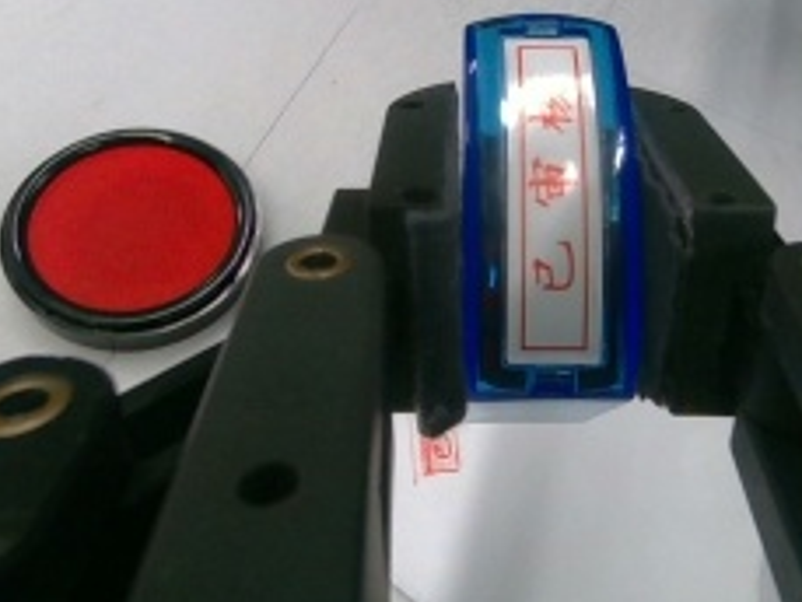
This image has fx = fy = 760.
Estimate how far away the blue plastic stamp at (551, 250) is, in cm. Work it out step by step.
Physical span ≈ 5.2 cm
Opposite edges: (551, 15), (551, 397)
Apparent span = 397 - 15 = 382 px
Depth = focal length × physical span / apparent span = 760 × 5.2 / 382 = 10.3 cm
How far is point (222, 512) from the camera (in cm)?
5.0
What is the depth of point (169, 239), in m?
0.217
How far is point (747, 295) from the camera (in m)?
0.084
